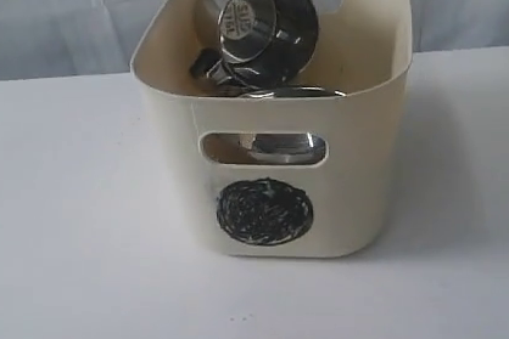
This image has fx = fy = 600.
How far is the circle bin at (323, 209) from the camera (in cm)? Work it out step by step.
Real size ≈ 15.7 cm
Edge pixels: (149, 111), (402, 111)
Size in the image = 402 - 149 = 253 px
Depth = focal length × real size / size in the image = 600 × 15.7 / 253 = 37.2 cm
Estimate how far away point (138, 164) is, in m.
0.55
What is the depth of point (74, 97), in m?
0.65
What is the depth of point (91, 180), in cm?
53.9
